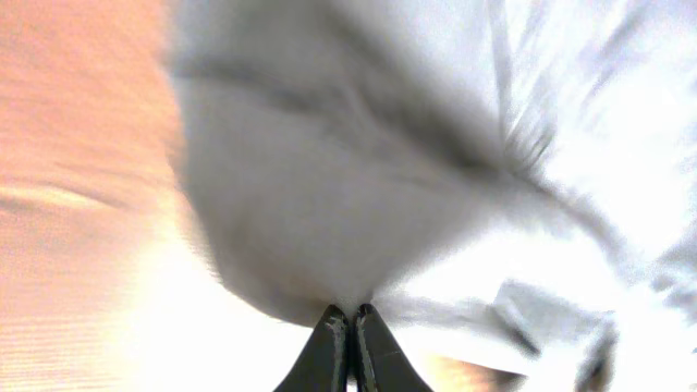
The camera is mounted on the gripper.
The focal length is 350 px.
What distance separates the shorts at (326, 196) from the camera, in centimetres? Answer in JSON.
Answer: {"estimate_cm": 24.6}
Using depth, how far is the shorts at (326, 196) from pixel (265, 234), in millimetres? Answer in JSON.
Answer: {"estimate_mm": 49}
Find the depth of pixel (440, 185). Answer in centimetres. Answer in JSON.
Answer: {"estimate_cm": 26.2}
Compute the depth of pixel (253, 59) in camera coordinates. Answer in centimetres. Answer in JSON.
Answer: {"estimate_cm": 22.3}
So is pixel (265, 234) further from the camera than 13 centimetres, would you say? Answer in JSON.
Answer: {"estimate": true}
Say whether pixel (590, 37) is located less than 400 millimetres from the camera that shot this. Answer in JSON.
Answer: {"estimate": true}
